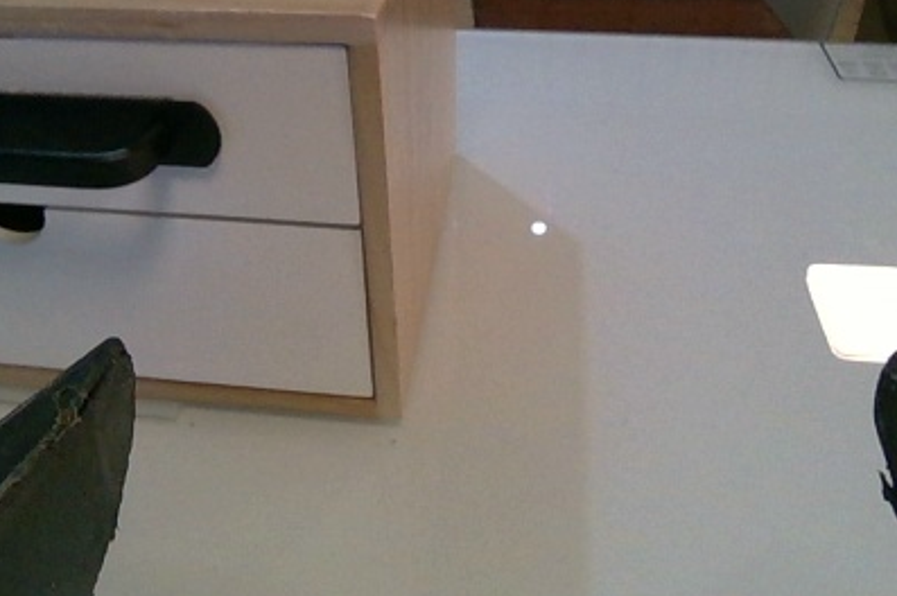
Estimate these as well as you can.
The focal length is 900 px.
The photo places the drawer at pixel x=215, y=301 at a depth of 0.40 m.
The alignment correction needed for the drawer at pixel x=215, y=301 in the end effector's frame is 0.10 m to the left and 0.18 m down.
